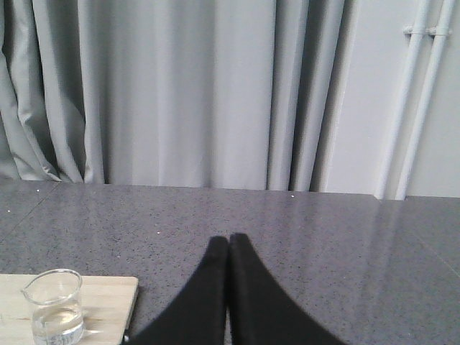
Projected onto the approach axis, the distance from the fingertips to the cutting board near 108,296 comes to 0.231 meters.
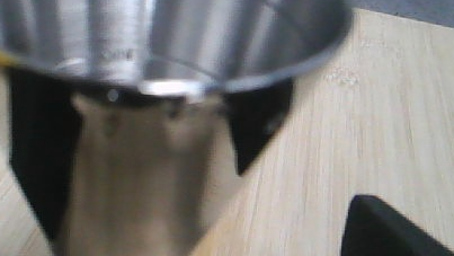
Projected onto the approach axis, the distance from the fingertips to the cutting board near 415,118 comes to 0.126 meters.
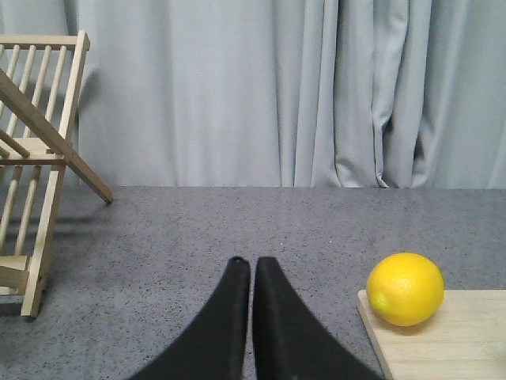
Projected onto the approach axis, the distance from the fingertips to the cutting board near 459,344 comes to 0.191 meters.
